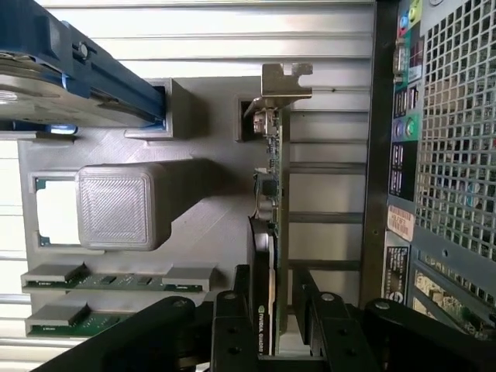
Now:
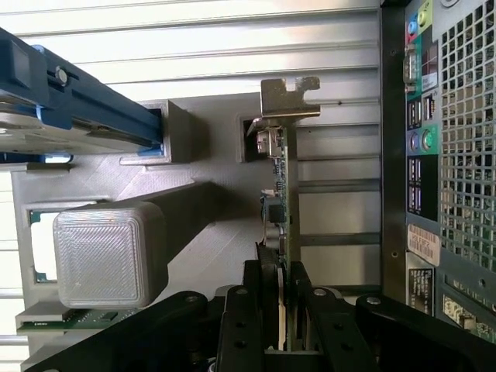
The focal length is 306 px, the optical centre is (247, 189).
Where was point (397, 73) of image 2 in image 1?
[388, 64]
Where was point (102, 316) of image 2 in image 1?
[102, 279]
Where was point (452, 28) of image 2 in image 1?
[437, 25]
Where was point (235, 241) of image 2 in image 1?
[229, 215]
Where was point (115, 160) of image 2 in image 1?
[119, 133]
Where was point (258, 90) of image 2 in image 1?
[256, 73]
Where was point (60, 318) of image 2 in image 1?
[63, 279]
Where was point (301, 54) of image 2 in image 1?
[298, 41]
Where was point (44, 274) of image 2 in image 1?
[48, 238]
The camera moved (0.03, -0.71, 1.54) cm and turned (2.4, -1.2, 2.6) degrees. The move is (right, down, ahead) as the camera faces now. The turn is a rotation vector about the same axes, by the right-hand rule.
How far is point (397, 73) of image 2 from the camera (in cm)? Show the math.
In image 1: (388, 64)
Lens distortion: small
Corrected for the turn = (388, 64) rotated by (-2.4, 1.2, -2.6) degrees = (388, 71)
Shift in x = 388 − 397 = -9 px, too small to triangulate
Depth ≈ 19.4 cm
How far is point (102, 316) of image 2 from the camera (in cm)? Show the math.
In image 1: (102, 279)
Lens distortion: small
Corrected for the turn = (102, 279) rotated by (-2.4, 1.2, -2.6) degrees = (112, 299)
Shift in y = 299 − 316 = -17 px
Pixels from centre = 299 − 189 = 110 px
Depth = (focal length × move down − pixels from centre × move ahead) ÷ shift = (306 × (-0.71) − 110 × 1.54) ÷ (-17) = (-217.26 − 169.4) ÷ (-17) = -386.66 ÷ (-17) = 22.7 cm
